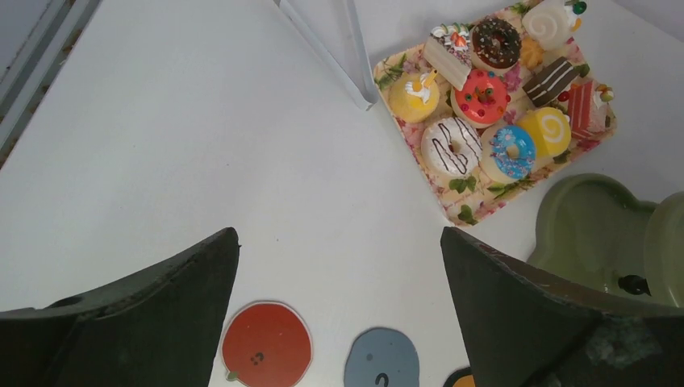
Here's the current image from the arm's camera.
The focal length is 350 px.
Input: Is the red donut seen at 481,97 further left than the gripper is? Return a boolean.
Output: False
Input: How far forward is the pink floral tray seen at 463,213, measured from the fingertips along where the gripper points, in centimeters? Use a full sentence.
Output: Measured along the approach axis, the fingertips are short of the pink floral tray seen at 463,213 by 15.8 cm.
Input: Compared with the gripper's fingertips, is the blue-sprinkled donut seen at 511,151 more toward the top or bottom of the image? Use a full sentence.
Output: The blue-sprinkled donut seen at 511,151 is nearer the top of the image than the gripper's fingertips.
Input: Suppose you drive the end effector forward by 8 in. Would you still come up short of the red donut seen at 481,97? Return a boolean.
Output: True
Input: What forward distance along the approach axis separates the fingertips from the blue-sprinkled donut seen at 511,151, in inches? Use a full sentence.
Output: The gripper's remaining advance to be level with the blue-sprinkled donut seen at 511,151 is 8.3 in.
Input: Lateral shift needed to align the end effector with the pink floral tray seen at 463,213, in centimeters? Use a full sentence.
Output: The sideways correction needed to align the end effector with the pink floral tray seen at 463,213 is 14.1 cm right.
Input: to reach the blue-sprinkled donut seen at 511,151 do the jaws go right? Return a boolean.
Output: True
